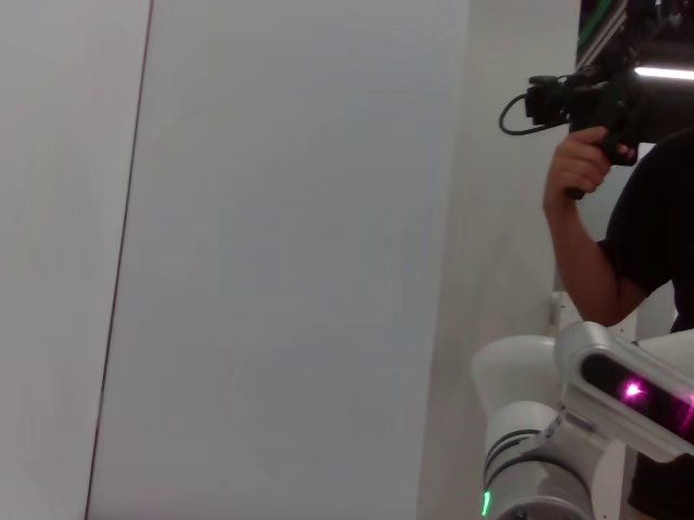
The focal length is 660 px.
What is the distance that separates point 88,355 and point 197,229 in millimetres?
179

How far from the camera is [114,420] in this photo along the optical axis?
0.743m

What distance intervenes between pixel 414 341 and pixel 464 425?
62.7 cm

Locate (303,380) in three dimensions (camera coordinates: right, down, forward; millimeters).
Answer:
(-41, 133, 746)

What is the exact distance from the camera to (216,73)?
752 millimetres

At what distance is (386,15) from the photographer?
753 millimetres

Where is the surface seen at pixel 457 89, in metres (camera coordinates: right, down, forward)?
(0.134, -0.198, 0.756)

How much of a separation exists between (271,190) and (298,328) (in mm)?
161

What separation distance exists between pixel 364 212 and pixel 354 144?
7.9cm

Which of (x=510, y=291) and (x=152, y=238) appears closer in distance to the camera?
(x=152, y=238)

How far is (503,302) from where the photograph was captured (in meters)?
1.343

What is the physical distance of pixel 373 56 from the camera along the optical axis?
2.471 feet

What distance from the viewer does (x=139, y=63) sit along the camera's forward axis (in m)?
0.750

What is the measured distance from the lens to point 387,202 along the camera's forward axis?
751 mm

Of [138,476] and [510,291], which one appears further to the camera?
[510,291]

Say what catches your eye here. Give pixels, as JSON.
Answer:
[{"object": "person", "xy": [640, 217]}]

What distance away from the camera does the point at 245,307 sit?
749 millimetres
